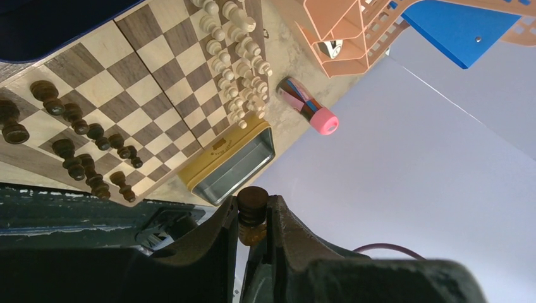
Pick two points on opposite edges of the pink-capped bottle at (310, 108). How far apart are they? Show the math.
True span ~ 13.6 cm
Edge pixels: (281, 80), (334, 131)
Span in the image = sqrt((334 - 281)**2 + (131 - 80)**2) = 74 px
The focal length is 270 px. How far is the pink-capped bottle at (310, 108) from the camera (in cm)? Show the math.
Depth = focal length * true span / span in the image = 270 * 13.6 / 74 = 49.6 cm
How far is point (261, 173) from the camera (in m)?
0.882
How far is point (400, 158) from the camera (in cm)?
82.6
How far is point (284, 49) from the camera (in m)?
0.445
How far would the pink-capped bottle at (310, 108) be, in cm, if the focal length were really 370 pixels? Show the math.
Depth = focal length * true span / span in the image = 370 * 13.6 / 74 = 68.0 cm
